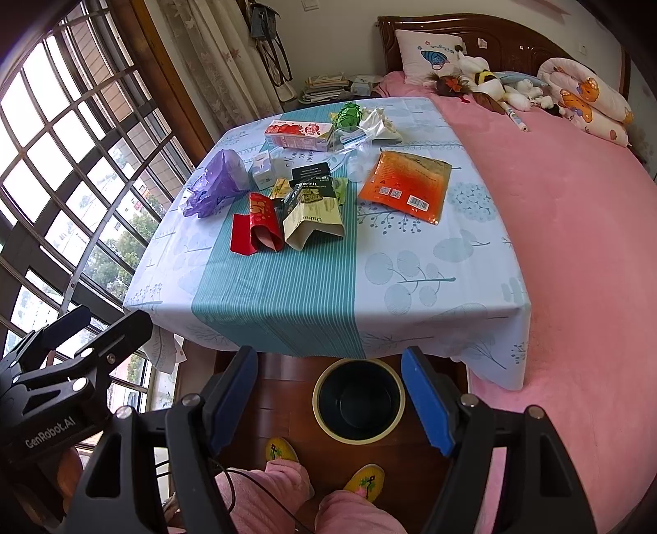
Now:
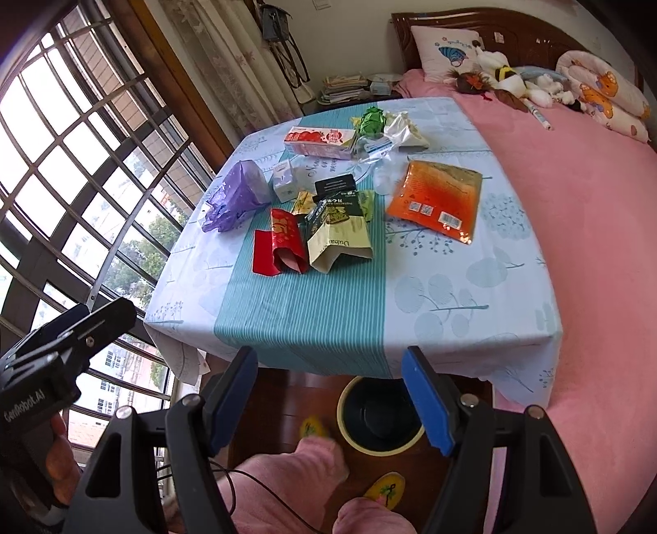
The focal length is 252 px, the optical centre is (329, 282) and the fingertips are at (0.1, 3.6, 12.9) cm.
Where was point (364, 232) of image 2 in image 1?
[336, 212]
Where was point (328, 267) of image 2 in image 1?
[302, 244]
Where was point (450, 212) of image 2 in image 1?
[418, 196]
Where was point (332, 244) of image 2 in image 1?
[306, 219]
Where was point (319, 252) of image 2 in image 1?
[294, 228]
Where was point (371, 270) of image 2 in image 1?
[342, 248]
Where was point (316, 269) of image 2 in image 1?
[290, 246]
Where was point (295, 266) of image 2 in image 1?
[270, 244]
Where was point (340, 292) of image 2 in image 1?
[313, 267]
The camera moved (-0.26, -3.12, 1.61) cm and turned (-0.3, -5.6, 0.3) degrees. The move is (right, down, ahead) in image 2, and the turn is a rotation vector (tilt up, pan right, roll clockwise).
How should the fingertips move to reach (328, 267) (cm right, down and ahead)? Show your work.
Same point in image 1: (302, 244)
Lens distortion: small
With the camera's turn undone = (302, 244) rotated by (0.3, 5.6, -0.3) degrees = (327, 243)
Parallax in y = 243 - 267 = -24 px
Pixels from centre = 243 - 282 = -39 px
Depth = (focal length * move down - pixels from centre * move ahead) / parallax = (252 * (-3.12) - (-39) * 1.61) / (-24) = (-786.24 - (-62.79)) / (-24) = -723.45 / (-24) = 30.1 cm
Right of the camera = (x - centre x) * depth / focal length = (328 - 329) * 30.1 / 252 = -0.1 cm
Down from the camera = (y - centre y) * depth / focal length = (267 - 282) * 30.1 / 252 = -1.8 cm
Offset = (right, down, depth) - fingertips = (-0.1, -1.8, 30.1) - (0.1, 3.6, 12.9) = (-0.2, -5.4, 17.2) cm
If I closed now, would that point be between the fingertips? no
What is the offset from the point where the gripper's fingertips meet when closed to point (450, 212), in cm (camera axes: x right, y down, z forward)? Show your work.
Same point in image 1: (418, 196)
Lens distortion: noticeable, but triangulation still works here
With the camera's turn undone = (418, 196) rotated by (0.3, 5.6, -0.3) degrees = (447, 190)
Parallax in y = 190 - 212 = -22 px
Pixels from centre = 190 - 282 = -92 px
Depth = (focal length * move down - pixels from centre * move ahead) / parallax = (252 * (-3.12) - (-92) * 1.61) / (-22) = (-786.24 - (-148.12)) / (-22) = -638.12 / (-22) = 29.0 cm
Right of the camera ≈ 15.7 cm
Down from the camera ≈ -9.0 cm
Offset = (right, down, depth) - fingertips = (15.7, -9.0, 29.0) - (0.1, 3.6, 12.9) = (15.6, -12.6, 16.1) cm
If I closed now, would that point be between the fingertips? no
